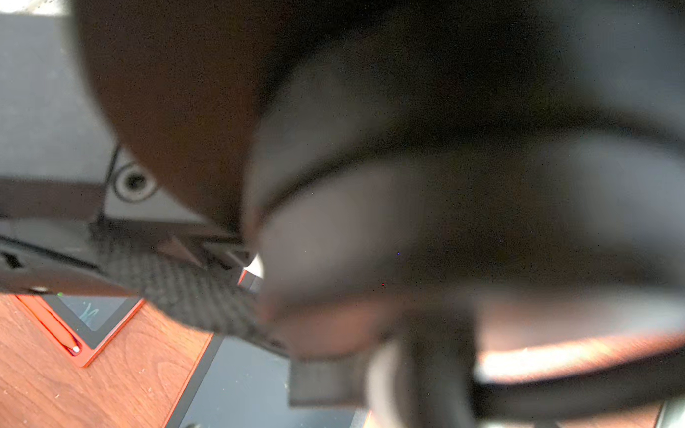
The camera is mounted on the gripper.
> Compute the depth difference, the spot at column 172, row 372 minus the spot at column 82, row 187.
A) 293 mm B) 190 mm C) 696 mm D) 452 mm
B)
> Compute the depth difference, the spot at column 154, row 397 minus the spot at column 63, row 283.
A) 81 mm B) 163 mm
B)
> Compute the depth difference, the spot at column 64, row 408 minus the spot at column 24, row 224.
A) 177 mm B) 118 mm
A)
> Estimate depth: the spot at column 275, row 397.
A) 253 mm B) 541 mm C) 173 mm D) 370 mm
A)
